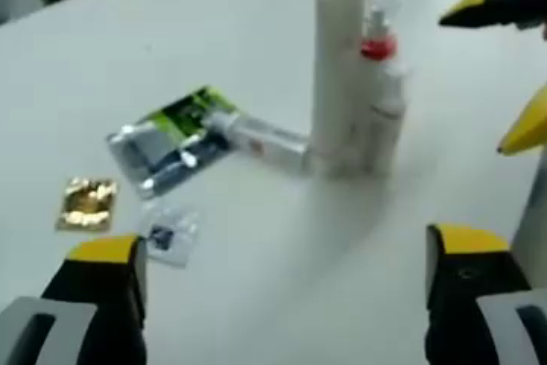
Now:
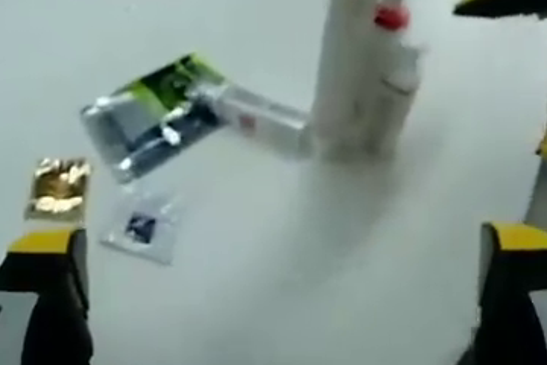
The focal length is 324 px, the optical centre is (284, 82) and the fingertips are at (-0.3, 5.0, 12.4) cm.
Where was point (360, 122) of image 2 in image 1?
[357, 144]
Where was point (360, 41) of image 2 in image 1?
[349, 73]
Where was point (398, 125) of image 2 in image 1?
[391, 145]
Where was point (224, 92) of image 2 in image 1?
[234, 120]
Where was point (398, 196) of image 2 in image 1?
[394, 209]
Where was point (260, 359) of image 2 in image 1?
[263, 353]
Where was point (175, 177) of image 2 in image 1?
[192, 195]
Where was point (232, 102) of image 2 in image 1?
[241, 129]
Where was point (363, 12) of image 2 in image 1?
[351, 46]
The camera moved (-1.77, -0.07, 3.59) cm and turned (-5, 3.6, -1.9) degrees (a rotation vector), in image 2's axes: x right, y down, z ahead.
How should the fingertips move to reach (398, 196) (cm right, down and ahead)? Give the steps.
Same point in image 1: (394, 209)
Lens distortion: large, but it mostly cancels out here
With the camera's turn undone = (394, 209) rotated by (5, -3.6, 1.9) degrees = (365, 178)
Shift in x = 365 - 398 = -33 px
Pixels from centre = 365 - 284 = 81 px
Depth = (focal length * move right - pixels from centre * move ahead) / shift = (324 * (-1.77) - 81 * 3.59) / (-33) = (-573.48 - 290.79) / (-33) = -864.27 / (-33) = 26.2 cm
Right of the camera ≈ 10.2 cm
Down from the camera ≈ 10.1 cm
Offset = (right, down, depth) - fingertips = (10.2, 10.1, 26.2) - (-0.3, 5.0, 12.4) = (10.5, 5.1, 13.8) cm
Is that point where the fingertips would close? no
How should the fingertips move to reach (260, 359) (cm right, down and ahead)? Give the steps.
Same point in image 1: (263, 353)
Lens distortion: too large to triangulate
Depth by eye ≈ 14.9 cm
Right of the camera ≈ -1.5 cm
Down from the camera ≈ 17.6 cm
Offset = (right, down, depth) - fingertips = (-1.5, 17.6, 14.9) - (-0.3, 5.0, 12.4) = (-1.2, 12.6, 2.5) cm
Is that point where the fingertips would close? no
